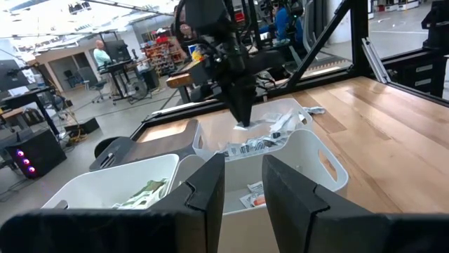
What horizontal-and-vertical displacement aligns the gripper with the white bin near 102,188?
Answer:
Left 9.0 in, then down 7.0 in.
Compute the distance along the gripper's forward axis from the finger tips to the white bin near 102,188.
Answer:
9.4 in.
